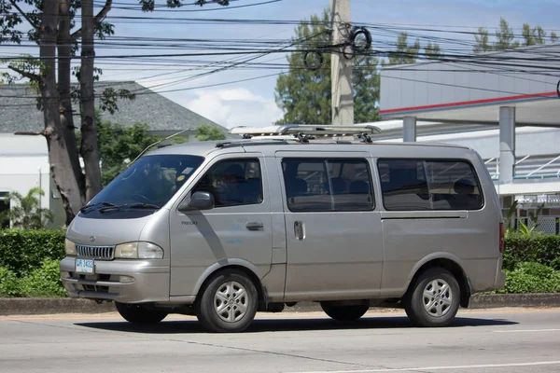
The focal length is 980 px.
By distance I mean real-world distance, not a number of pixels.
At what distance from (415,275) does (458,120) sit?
3357 centimetres

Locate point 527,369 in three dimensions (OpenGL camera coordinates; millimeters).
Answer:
(2242, -1659, -8867)

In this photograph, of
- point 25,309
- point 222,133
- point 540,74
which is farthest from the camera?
point 222,133

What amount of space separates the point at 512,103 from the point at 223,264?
28.3m

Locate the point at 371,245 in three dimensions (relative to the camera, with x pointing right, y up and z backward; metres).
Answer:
(1.12, -0.73, -12.08)

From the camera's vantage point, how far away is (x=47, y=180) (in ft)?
155

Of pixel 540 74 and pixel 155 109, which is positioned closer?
pixel 540 74

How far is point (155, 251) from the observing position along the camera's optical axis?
10.8 m

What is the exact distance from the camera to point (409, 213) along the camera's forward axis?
12.4m

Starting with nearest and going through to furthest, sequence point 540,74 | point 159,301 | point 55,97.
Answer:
1. point 159,301
2. point 55,97
3. point 540,74

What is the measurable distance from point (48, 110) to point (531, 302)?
1150cm

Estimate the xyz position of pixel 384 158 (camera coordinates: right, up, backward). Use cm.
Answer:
(132, 36, -1244)

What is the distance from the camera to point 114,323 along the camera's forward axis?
1261 cm

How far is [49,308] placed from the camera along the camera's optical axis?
552 inches

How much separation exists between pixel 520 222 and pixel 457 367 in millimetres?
14422

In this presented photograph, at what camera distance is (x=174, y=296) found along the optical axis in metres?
10.9

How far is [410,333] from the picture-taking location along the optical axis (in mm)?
11836

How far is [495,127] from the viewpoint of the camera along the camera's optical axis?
177 feet

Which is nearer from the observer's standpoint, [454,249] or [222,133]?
[454,249]

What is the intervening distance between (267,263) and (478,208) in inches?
128

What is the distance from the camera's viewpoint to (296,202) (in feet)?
38.3

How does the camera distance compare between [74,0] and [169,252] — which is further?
[74,0]

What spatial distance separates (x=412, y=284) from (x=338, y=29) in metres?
10.5
